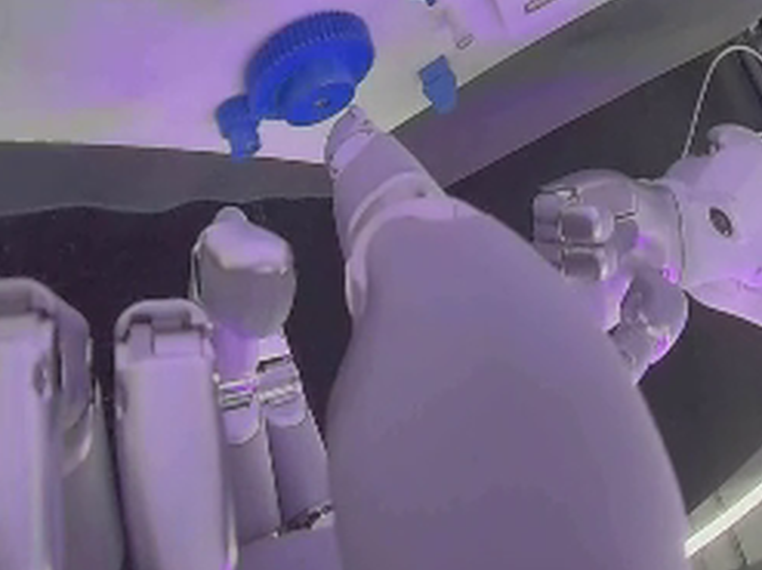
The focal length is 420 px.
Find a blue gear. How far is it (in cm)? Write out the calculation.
Location: (306, 72)
Opposite edges: (249, 101), (370, 40)
Span in pixels = sqrt((370 - 249)^2 + (101 - 40)^2) = 136 px
Real span: about 5.7 cm
Depth = focal length * real span / span in pixels = 420 * 5.7 / 136 = 17.6 cm
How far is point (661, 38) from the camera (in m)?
0.334
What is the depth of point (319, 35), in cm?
15.3
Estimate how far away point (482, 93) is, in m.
0.325
